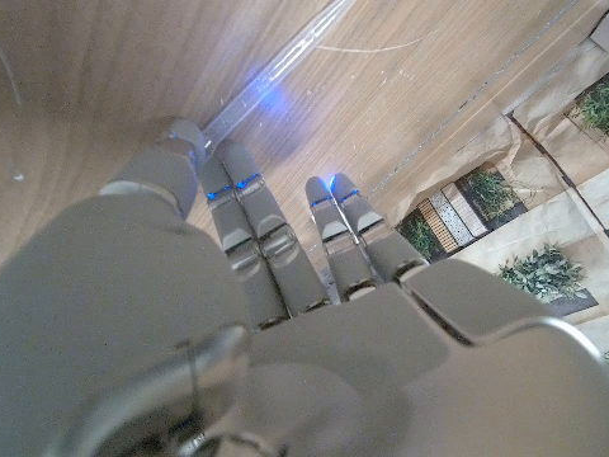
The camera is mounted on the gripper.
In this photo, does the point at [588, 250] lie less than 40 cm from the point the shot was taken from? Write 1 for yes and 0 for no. 0
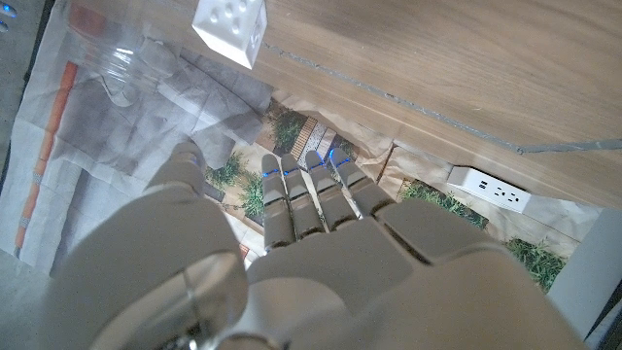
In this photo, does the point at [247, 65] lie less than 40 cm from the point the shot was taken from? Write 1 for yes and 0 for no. 1
